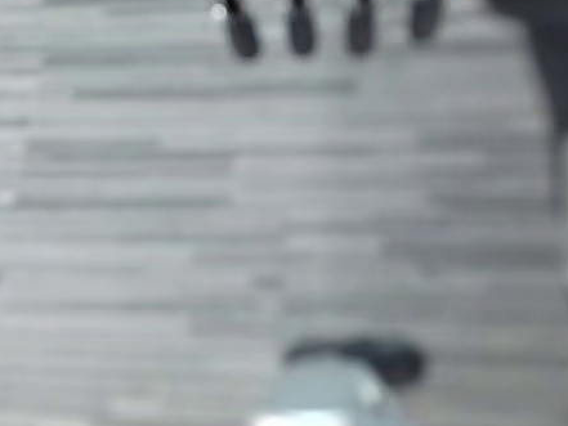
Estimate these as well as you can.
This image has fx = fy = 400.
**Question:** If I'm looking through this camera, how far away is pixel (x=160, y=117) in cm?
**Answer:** 64.6

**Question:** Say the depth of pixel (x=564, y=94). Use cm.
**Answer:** 15.2

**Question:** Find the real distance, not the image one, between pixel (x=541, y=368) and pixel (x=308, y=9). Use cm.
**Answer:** 54.4

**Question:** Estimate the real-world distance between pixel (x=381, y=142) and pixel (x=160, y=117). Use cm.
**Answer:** 34.2

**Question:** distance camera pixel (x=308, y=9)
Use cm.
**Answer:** 16.8

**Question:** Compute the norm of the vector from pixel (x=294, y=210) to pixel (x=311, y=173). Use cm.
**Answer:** 6.1

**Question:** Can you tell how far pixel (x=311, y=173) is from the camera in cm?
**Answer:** 59.0

